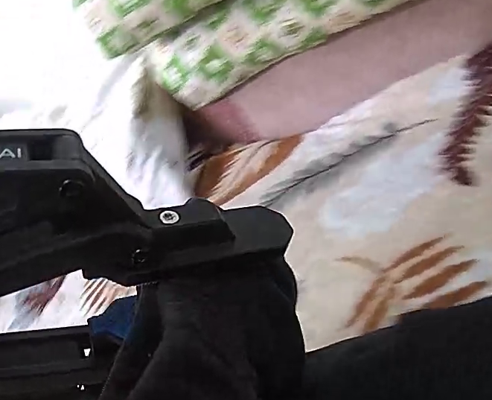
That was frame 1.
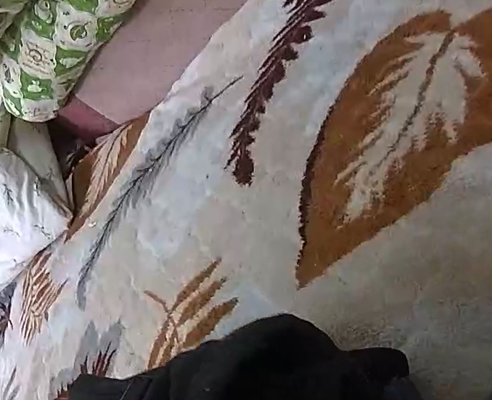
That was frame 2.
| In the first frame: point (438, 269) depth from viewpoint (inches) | 10.4 |
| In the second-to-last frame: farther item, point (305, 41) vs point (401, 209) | point (305, 41) |
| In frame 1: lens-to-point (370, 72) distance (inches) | 18.9 |
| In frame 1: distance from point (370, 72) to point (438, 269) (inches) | 11.2 |
